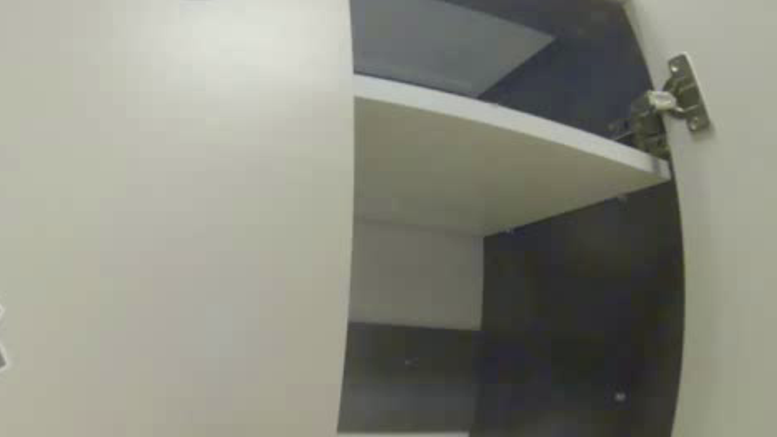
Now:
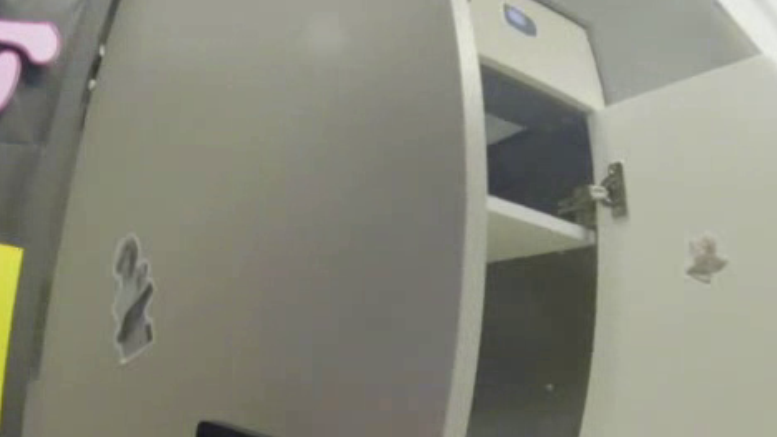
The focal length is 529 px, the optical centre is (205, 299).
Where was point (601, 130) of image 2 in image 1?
[646, 21]
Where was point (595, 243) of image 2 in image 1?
[671, 177]
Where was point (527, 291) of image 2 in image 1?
[580, 259]
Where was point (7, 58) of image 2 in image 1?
out of view
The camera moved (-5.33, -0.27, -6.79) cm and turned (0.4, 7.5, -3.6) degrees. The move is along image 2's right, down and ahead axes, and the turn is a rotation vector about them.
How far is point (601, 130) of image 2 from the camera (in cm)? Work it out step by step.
Same point in image 1: (646, 21)
Lens distortion: too large to triangulate
Depth by eye ~ 18.4 cm
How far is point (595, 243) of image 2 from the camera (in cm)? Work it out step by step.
Same point in image 1: (671, 177)
Lens distortion: too large to triangulate
Depth by eye ~ 19.2 cm
